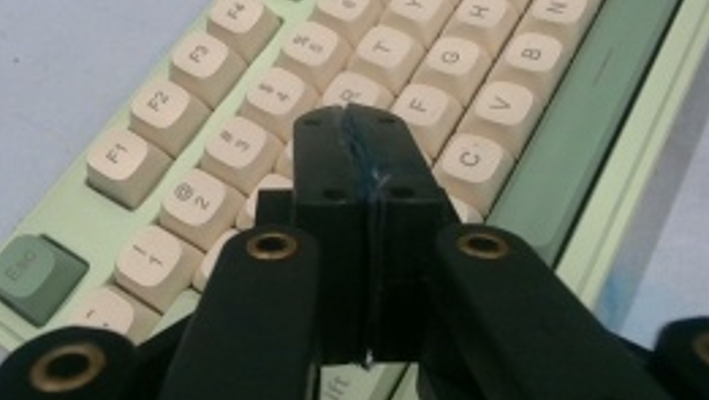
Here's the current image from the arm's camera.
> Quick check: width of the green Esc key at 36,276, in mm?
About 19 mm, judging by the image.
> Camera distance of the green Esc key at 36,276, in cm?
About 14.6 cm from the camera.
